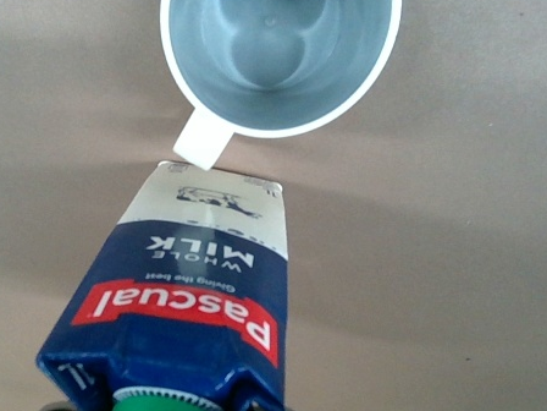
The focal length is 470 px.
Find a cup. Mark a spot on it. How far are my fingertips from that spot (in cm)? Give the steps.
Where the fingertips would meet: pixel (174, 401), depth ≈ 16.4 cm
Cup: pixel (280, 27), depth ≈ 24.2 cm
Forward = object depth − fingertip depth = 24.2 − 16.4 = 7.8 cm
Right of the fingertips ≈ 4.9 cm
Down from the fingertips ≈ -16.2 cm
Total distance = √(forward² + right² + down²) = √(7.8² + 4.9² + (-16.2)²) = 18.6 cm
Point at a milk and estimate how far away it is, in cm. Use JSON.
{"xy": [187, 314], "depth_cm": 12.3}
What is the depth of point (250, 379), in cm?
11.2
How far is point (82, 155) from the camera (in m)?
0.28
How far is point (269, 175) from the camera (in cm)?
27.5
